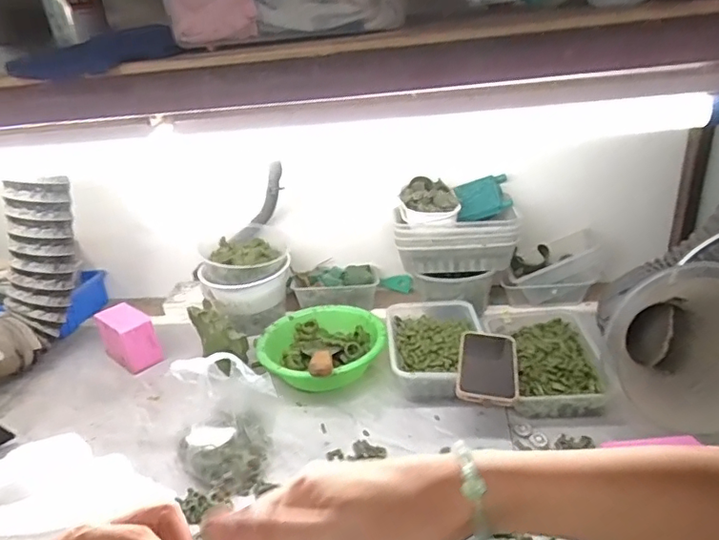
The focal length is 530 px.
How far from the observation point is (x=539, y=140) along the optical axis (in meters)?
1.077

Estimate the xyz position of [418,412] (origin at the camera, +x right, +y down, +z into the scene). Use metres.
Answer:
(0.085, 0.206, 0.772)

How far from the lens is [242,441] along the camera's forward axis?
669 millimetres

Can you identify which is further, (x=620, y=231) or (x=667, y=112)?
(x=620, y=231)

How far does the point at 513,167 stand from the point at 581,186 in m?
0.154

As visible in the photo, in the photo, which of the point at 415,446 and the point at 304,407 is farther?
the point at 304,407

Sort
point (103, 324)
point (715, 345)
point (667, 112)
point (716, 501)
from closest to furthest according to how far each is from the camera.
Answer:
point (716, 501), point (667, 112), point (715, 345), point (103, 324)

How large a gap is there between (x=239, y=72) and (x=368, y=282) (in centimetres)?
58.4

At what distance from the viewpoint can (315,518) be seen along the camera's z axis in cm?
24.4

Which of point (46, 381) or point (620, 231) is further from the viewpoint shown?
point (620, 231)

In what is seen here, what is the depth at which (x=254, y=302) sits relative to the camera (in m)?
0.983

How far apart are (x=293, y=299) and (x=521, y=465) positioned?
0.822 m

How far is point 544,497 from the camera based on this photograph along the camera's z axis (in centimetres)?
26.8

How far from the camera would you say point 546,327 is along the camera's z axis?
0.881 meters

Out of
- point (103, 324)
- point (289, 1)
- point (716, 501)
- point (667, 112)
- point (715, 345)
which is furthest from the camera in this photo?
point (103, 324)

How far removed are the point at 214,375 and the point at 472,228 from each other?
48.8 cm

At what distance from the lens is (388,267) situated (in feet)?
3.947

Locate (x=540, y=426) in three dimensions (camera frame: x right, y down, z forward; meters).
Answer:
(0.245, 0.212, 0.723)

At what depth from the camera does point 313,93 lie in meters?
0.569

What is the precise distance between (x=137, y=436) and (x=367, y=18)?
2.119ft

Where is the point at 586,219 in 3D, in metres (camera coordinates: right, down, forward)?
(0.493, -0.108, 1.157)

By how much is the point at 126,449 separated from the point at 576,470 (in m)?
0.674

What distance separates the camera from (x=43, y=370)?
97.1 centimetres
